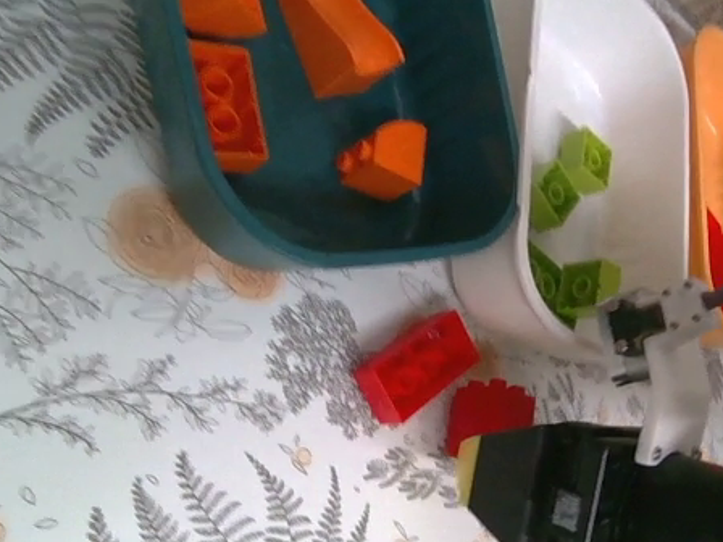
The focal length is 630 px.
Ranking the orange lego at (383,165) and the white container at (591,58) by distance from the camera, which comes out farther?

the white container

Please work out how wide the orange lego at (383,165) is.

about 41 mm

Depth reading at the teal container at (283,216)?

about 297 mm

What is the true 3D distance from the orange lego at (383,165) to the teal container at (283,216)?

about 53 mm

